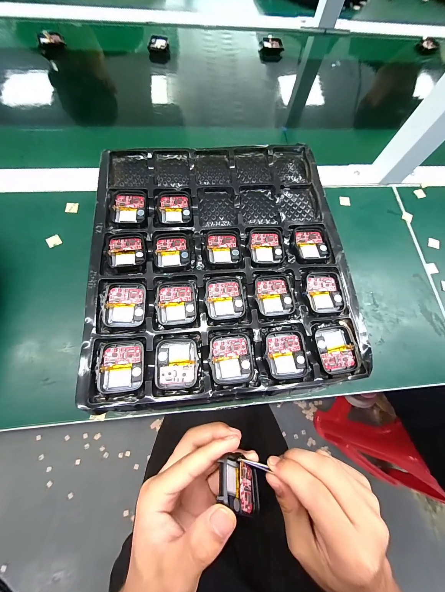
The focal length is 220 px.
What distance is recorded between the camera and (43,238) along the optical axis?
0.293 meters

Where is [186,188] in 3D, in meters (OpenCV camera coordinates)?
(-0.042, -0.125, 0.259)

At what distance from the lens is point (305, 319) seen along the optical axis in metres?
0.217

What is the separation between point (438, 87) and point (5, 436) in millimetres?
1367

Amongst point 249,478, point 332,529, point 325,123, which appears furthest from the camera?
point 325,123

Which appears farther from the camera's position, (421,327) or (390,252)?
(390,252)

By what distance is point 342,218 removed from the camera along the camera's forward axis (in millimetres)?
336

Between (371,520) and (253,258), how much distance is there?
23.5 cm

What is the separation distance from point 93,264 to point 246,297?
155 mm

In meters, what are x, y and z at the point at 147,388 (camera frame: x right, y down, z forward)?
(-0.063, 0.079, 0.188)

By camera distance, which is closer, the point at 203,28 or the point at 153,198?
the point at 153,198

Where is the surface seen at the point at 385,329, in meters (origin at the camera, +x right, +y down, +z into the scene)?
(0.208, 0.042, 0.284)

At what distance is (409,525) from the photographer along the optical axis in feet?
3.004

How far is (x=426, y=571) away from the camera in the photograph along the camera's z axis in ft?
2.892

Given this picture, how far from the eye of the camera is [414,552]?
908 mm

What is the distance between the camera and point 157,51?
0.444 meters

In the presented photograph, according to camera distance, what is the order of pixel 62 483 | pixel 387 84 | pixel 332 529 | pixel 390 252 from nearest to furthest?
1. pixel 332 529
2. pixel 390 252
3. pixel 62 483
4. pixel 387 84

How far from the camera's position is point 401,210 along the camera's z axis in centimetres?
34.5

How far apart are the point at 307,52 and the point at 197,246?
26.15 inches

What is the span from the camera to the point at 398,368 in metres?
0.268

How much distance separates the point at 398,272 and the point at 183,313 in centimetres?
30.5

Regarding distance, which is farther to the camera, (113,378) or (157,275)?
(157,275)

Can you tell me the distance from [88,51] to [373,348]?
1.162m
